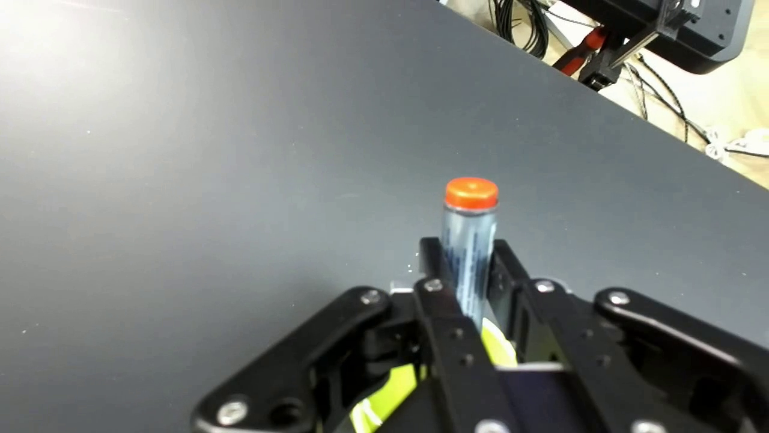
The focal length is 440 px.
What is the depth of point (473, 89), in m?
0.36
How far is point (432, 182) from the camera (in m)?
0.33
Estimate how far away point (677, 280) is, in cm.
35.4
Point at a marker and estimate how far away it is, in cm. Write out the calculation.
Location: (468, 230)
Endpoints: (444, 250), (490, 254)
Size in pixels = √((490 − 444)² + (254 − 250)²) = 46 px
Actual size ≈ 1.7 cm
Distance from the camera = focal length × actual size ÷ size in pixels = 440 × 1.7 ÷ 46 = 16.3 cm
